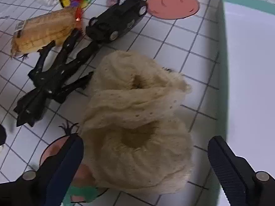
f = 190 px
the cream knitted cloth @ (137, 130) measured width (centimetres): 7.3
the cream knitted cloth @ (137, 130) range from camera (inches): 4.8
